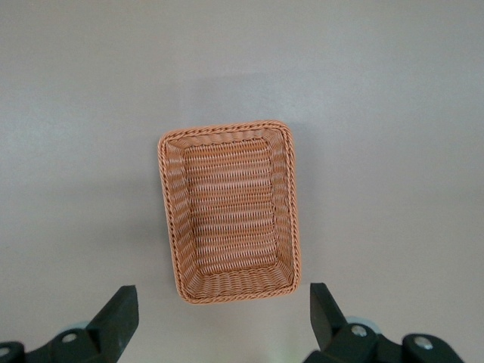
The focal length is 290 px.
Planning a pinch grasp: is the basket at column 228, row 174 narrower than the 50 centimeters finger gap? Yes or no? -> Yes.
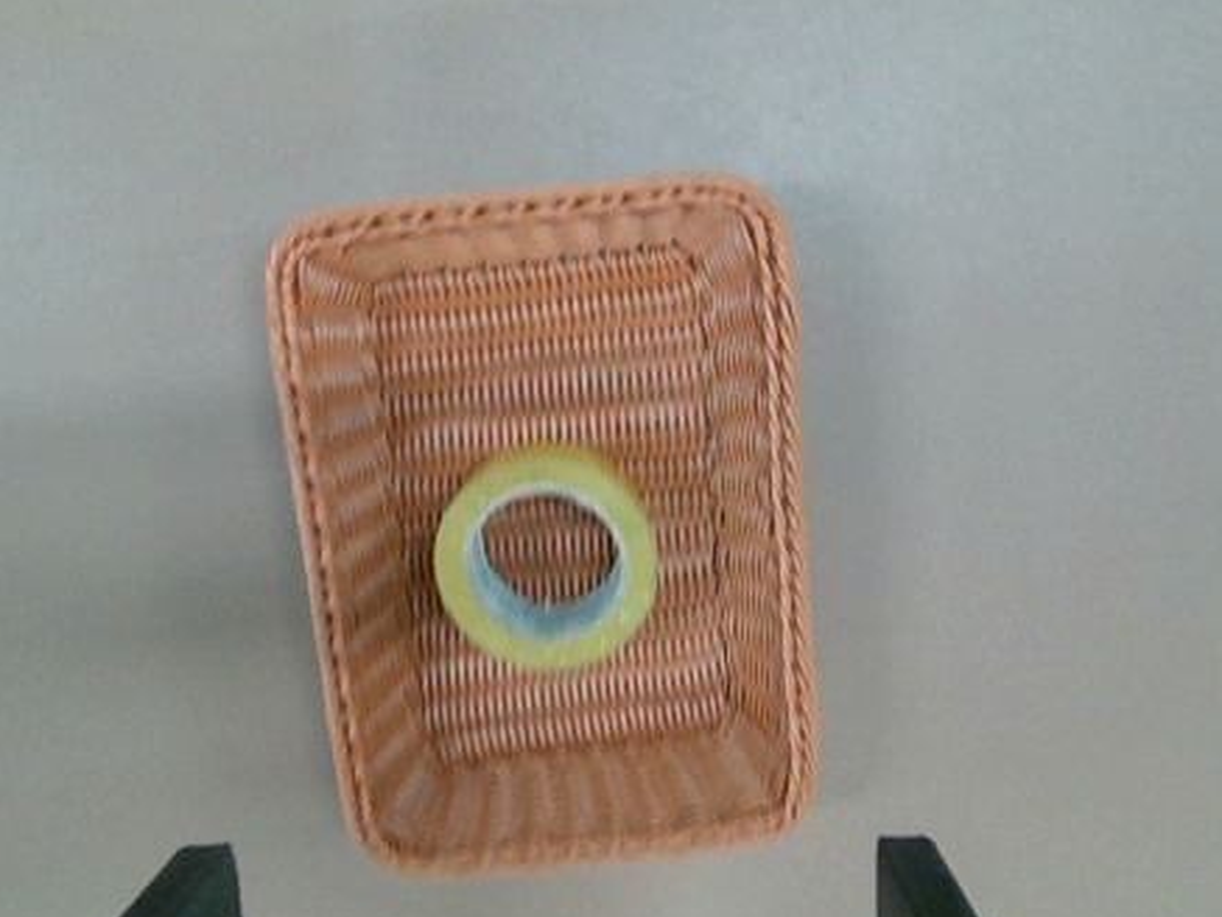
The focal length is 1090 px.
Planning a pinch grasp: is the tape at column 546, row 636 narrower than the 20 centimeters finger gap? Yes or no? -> Yes.
